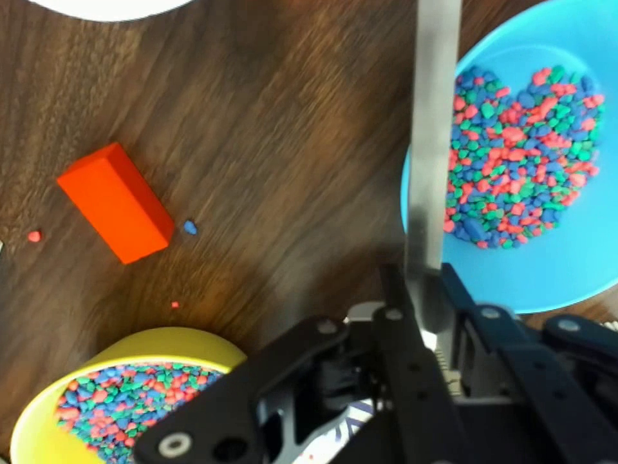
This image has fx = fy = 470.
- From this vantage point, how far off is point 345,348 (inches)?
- 4.6 in
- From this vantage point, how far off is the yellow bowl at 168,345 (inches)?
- 10.9 in
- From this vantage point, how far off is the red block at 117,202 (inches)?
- 10.2 in
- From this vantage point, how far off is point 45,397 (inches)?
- 10.5 in
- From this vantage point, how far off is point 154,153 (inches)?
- 11.0 in
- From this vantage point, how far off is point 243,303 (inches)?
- 13.1 in
